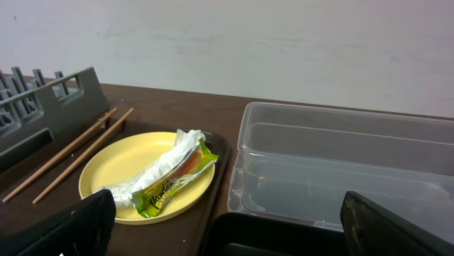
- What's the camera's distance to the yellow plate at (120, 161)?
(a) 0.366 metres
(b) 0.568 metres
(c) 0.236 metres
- (a)
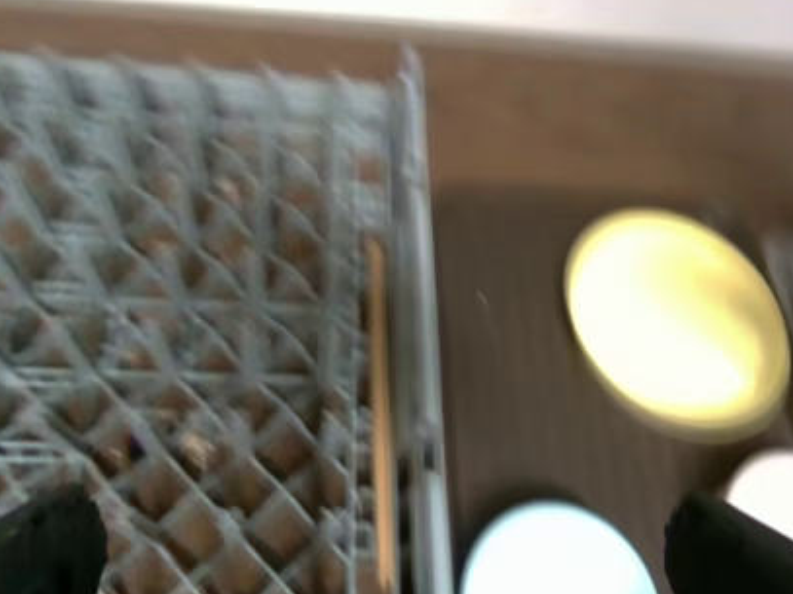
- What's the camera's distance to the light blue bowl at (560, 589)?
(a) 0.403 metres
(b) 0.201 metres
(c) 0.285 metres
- (a)
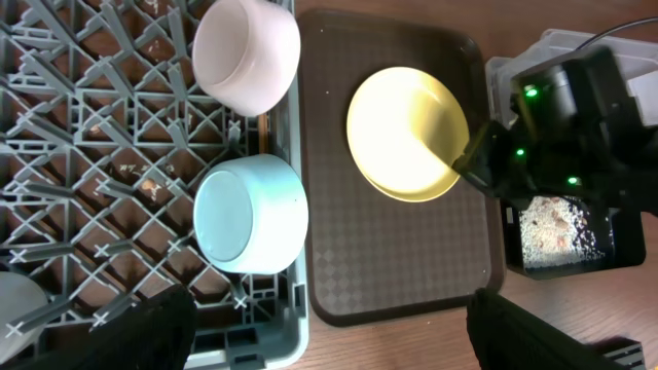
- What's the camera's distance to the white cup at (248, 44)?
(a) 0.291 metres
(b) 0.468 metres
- (a)
